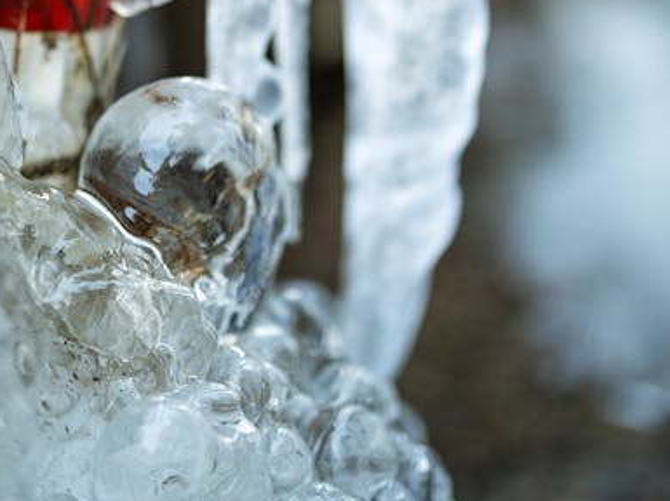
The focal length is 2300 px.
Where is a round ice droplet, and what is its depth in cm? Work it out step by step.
Position in the image: (195, 188)
Edge pixels: (133, 91), (261, 294)
Apparent span = √((261 − 133)² + (294 − 91)²) = 240 px
True span ≈ 3.8 cm
Depth = focal length × true span / apparent span = 2300 × 3.8 / 240 = 36.4 cm
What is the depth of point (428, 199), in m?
0.44
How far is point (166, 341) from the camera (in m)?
0.34
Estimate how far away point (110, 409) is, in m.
0.32
